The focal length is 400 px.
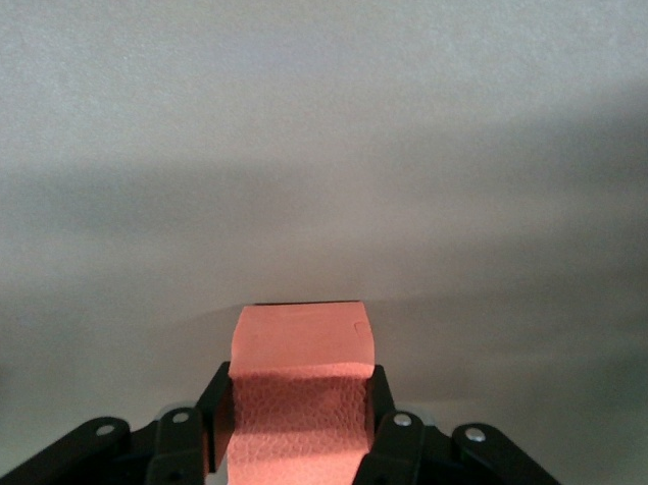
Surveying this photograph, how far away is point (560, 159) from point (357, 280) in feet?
0.347

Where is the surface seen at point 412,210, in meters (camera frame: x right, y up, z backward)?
(0.041, 0.015, -0.182)

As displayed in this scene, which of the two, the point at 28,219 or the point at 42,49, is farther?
the point at 28,219

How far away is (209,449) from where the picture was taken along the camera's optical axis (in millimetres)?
121

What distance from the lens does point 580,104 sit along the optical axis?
0.165 meters

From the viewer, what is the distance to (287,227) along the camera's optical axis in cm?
18.5

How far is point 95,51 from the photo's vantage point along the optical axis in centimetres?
16.3

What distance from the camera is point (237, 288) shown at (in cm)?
19.6

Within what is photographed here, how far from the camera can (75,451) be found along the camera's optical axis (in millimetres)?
97

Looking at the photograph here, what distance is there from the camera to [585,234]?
18.3 centimetres

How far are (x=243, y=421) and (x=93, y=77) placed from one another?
0.152 meters

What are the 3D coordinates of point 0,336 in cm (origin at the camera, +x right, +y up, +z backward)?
(-17.2, -5.0, -21.0)

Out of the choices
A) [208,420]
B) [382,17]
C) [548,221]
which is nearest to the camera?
[208,420]

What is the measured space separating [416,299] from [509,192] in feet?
0.217

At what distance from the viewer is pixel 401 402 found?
0.216 meters

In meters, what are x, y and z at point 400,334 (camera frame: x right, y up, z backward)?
(0.039, -0.048, -0.203)

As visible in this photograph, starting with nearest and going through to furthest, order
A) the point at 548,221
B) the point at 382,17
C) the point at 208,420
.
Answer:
1. the point at 208,420
2. the point at 382,17
3. the point at 548,221

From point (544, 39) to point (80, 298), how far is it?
0.244 meters

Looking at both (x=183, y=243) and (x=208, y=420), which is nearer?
(x=208, y=420)

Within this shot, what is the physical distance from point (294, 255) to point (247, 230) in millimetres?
25

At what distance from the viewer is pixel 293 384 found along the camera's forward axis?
0.135 meters

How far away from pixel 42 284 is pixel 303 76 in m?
0.165

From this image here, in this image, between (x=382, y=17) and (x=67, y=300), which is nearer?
(x=382, y=17)
